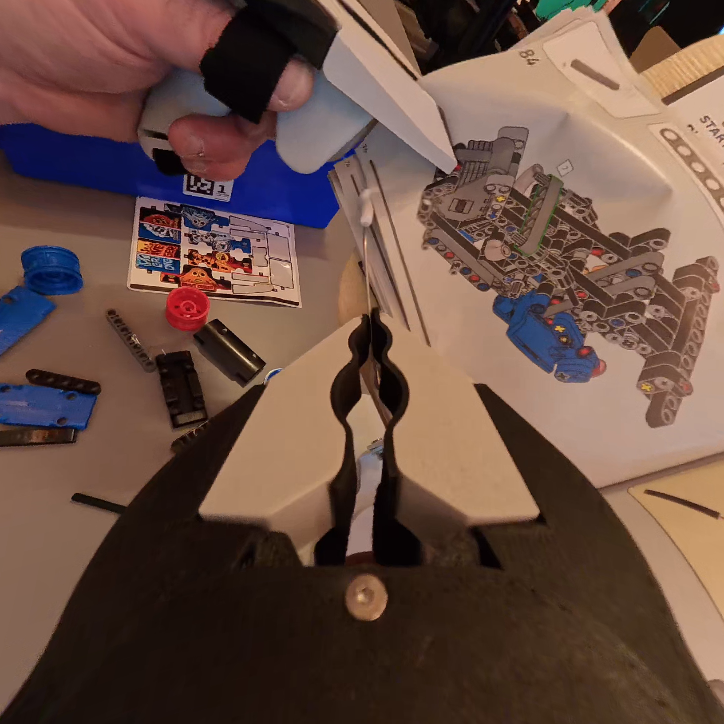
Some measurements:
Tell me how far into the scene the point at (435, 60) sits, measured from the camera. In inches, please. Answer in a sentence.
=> The point at (435, 60) sits 81 in from the camera.
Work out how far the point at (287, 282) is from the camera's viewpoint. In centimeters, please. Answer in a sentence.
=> The point at (287, 282) appears at a camera distance of 36 cm.
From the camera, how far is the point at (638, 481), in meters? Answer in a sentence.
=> Measured from the camera, the point at (638, 481) is 0.11 m away.
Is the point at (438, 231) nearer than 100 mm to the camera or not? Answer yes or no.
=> no
